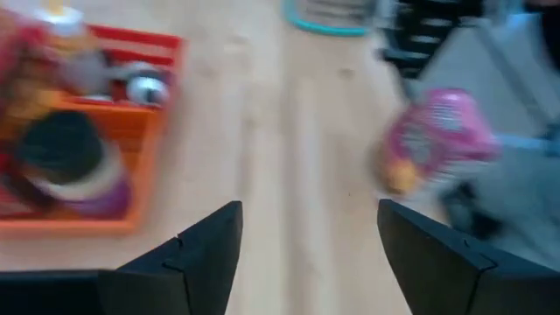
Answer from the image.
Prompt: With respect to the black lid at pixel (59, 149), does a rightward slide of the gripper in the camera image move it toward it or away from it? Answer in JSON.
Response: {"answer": "away from it"}

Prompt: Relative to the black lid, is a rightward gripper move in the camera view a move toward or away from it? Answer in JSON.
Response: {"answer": "away from"}

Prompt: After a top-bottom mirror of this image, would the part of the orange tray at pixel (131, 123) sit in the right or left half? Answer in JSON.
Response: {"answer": "left"}

